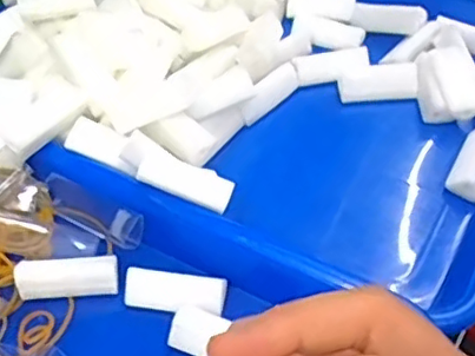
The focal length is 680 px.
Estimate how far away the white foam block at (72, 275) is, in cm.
31.8
